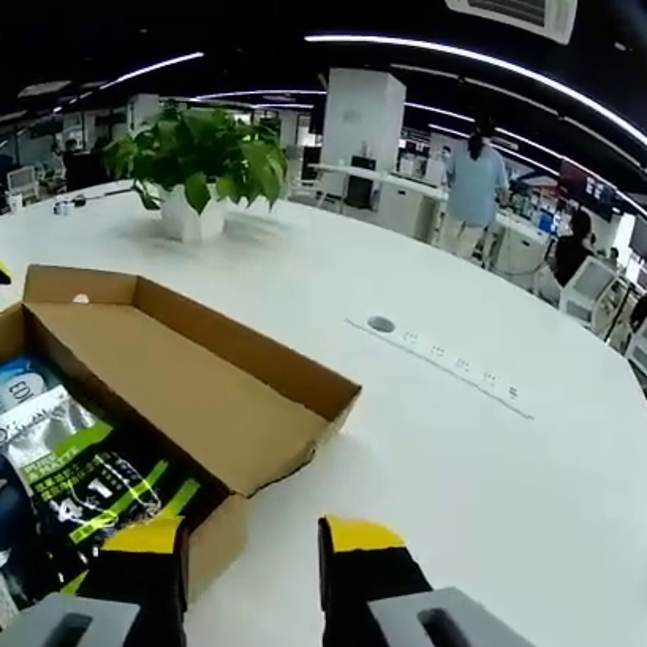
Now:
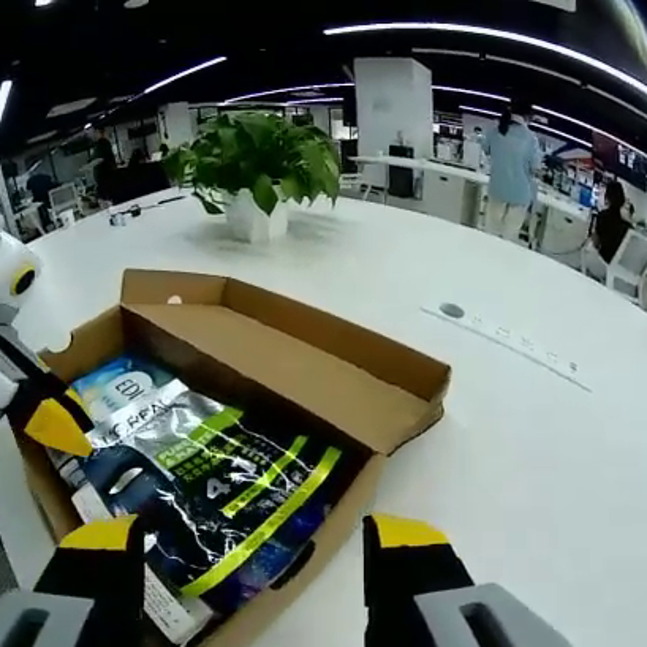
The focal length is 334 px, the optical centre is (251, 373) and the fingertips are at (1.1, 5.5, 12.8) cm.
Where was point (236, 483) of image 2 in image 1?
[89, 507]
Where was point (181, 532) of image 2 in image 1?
[30, 553]
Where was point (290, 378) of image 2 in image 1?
[167, 395]
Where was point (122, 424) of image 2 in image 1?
[2, 430]
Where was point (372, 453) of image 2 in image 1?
[229, 493]
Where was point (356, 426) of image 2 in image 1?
[222, 456]
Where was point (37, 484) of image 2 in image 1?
out of view
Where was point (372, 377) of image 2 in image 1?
[275, 393]
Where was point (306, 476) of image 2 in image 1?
[158, 509]
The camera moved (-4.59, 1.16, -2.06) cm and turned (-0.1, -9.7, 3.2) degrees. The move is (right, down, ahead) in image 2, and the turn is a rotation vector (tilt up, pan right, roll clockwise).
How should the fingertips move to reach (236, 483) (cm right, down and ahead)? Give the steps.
Match in image 1: (89, 507)
Lens distortion: too large to triangulate
Depth ≈ 18.3 cm
Right of the camera ≈ -0.9 cm
Down from the camera ≈ 6.3 cm
From the fingertips = (right, down, depth) − fingertips = (-0.9, 6.3, 18.3) − (1.1, 5.5, 12.8) = (-2.0, 0.8, 5.5) cm
Between the fingers? no
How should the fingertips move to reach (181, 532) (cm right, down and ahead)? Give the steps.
Match in image 1: (30, 553)
Lens distortion: too large to triangulate
Depth ≈ 15.8 cm
Right of the camera ≈ -3.7 cm
Down from the camera ≈ 8.3 cm
From the fingertips = (right, down, depth) − fingertips = (-3.7, 8.3, 15.8) − (1.1, 5.5, 12.8) = (-4.8, 2.8, 3.0) cm
Between the fingers? no
